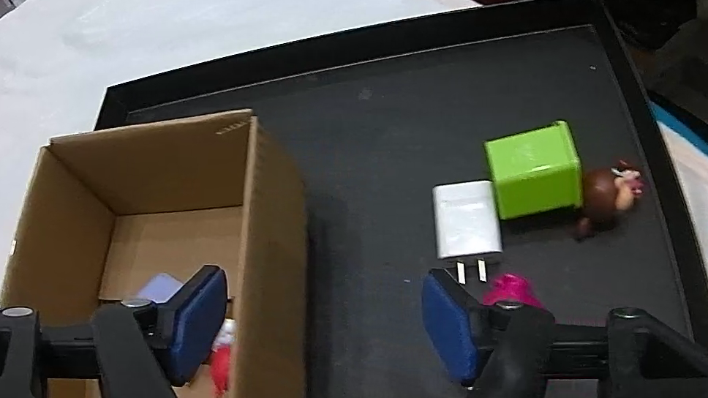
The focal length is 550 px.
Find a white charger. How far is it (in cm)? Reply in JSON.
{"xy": [465, 219], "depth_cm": 31.0}
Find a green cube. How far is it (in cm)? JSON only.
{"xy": [535, 168], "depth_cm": 28.5}
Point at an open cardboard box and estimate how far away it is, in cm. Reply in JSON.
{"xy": [271, 219], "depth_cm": 28.2}
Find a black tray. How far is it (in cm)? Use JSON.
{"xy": [380, 132], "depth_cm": 38.1}
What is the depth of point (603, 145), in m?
0.328
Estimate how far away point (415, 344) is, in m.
0.295
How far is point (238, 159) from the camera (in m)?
0.322
